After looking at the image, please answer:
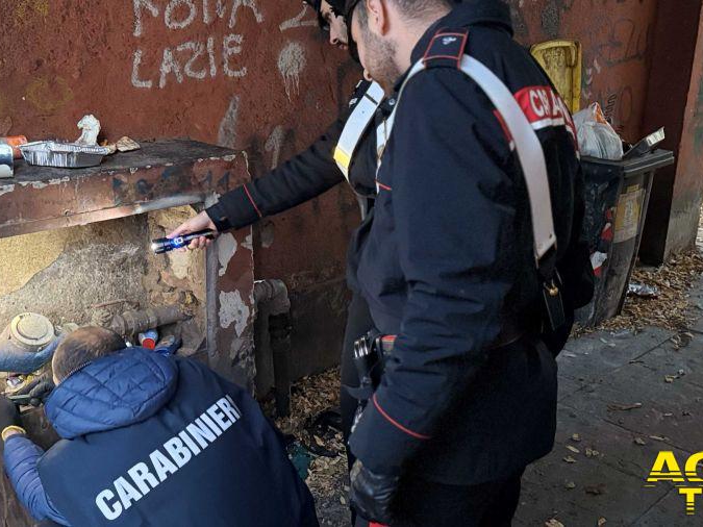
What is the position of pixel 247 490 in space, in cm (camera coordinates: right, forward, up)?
(-28, 214, -62)

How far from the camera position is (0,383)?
309 centimetres

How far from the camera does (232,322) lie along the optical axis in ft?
11.0

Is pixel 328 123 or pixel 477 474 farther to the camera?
pixel 328 123

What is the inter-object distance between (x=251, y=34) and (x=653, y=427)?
2779 millimetres

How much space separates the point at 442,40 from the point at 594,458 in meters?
2.68

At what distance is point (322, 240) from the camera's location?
13.9ft

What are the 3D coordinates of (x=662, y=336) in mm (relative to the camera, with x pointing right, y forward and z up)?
(1998, 5204, -472)

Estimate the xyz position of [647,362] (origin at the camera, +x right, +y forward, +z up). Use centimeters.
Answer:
(176, 483, -59)

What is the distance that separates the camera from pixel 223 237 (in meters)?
3.19

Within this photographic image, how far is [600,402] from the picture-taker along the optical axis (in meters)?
4.36

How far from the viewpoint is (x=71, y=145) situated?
2.75m

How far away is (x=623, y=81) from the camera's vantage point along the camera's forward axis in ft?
20.2

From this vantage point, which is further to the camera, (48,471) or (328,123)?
(328,123)

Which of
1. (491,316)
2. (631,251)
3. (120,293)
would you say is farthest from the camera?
(631,251)

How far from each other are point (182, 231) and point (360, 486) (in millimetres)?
1466

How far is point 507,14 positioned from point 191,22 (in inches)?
70.0

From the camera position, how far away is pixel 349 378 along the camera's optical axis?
269cm

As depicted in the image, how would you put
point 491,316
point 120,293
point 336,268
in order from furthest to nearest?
point 336,268 → point 120,293 → point 491,316

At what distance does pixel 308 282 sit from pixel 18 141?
182 centimetres

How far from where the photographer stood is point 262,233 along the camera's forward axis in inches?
154

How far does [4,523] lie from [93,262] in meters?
1.12

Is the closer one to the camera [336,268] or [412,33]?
[412,33]
